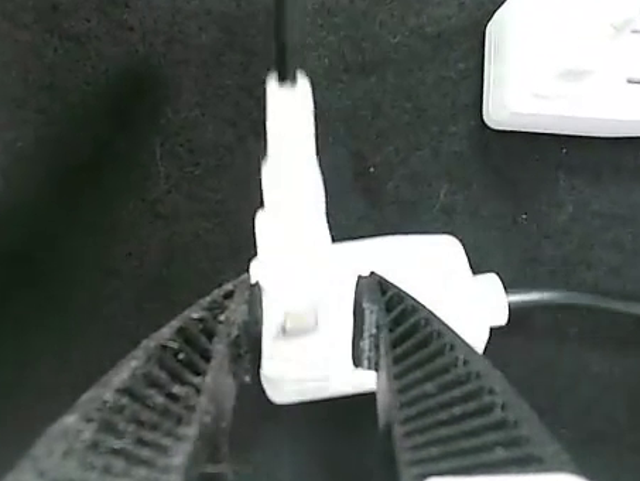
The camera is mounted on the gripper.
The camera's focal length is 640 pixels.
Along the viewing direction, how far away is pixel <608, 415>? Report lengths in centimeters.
15.9 cm
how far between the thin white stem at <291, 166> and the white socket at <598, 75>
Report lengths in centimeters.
7.2 cm
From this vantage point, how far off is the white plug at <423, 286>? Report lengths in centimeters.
14.0 cm
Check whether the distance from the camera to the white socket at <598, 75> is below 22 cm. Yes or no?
Yes
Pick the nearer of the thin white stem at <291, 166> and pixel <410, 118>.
The thin white stem at <291, 166>
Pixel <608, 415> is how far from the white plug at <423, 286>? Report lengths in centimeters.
6.1 cm
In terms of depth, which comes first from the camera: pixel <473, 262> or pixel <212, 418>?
Pixel <212, 418>
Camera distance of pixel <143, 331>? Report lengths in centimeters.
15.7 cm
